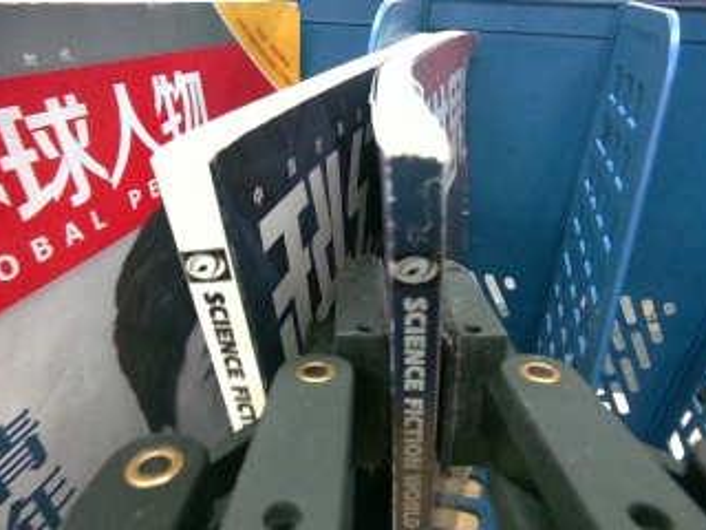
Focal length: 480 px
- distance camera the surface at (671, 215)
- Estimated at 22 centimeters.
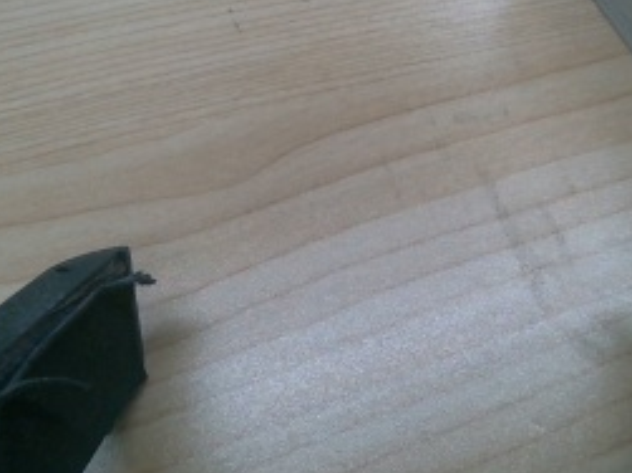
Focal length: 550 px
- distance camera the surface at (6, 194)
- Estimated at 12 centimeters.
